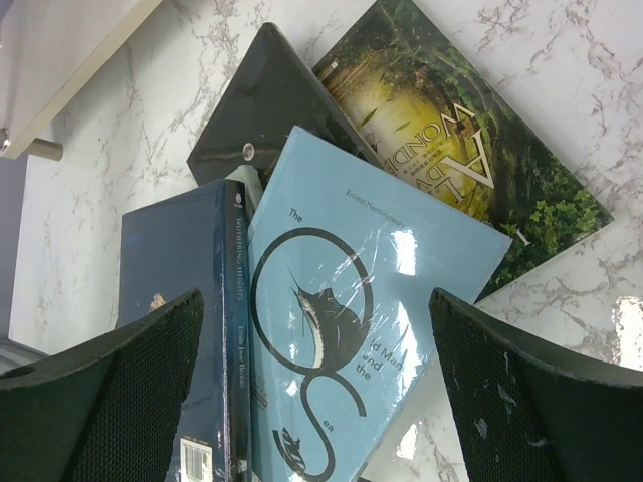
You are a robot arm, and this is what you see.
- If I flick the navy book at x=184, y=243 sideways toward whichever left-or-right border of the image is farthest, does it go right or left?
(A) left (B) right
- (B) right
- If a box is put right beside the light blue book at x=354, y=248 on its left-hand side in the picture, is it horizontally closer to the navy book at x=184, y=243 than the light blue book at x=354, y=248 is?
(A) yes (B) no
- (A) yes
